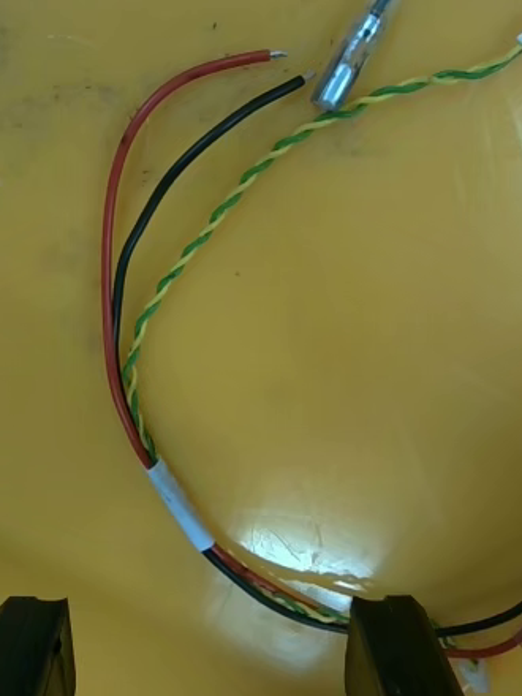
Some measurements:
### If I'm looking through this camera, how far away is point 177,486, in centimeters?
13.9 centimeters.

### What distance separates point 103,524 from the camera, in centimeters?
14.5 centimeters.

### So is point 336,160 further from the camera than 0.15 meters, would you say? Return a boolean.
False

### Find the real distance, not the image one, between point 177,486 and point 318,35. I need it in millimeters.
95 millimeters.

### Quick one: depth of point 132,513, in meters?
0.144 meters.

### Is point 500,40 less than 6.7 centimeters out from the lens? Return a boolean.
False

